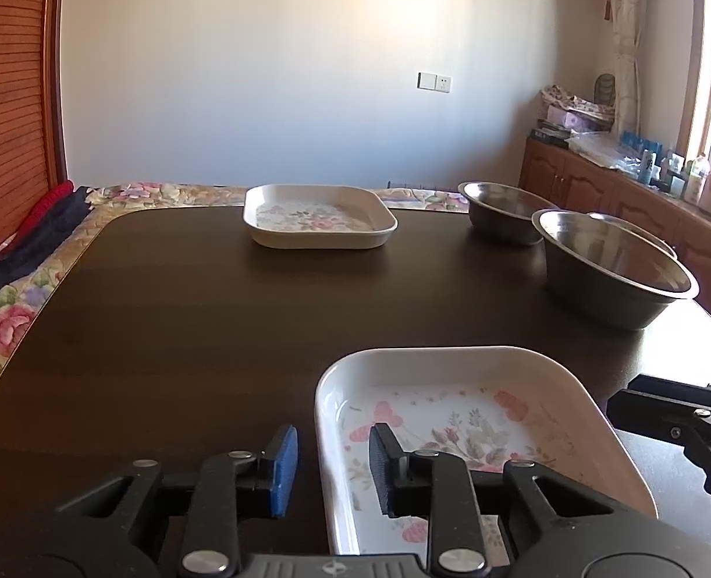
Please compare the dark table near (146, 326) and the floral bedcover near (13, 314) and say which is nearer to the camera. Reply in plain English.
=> Between the dark table near (146, 326) and the floral bedcover near (13, 314), the lens is nearest to the dark table.
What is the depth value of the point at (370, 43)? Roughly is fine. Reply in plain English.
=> The depth of the point at (370, 43) is 186 cm.
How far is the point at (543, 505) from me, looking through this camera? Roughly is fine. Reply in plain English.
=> From the lens, the point at (543, 505) is about 7 cm away.
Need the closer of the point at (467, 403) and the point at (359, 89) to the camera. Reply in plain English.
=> For the point at (467, 403) versus the point at (359, 89), closer to the camera is the point at (467, 403).
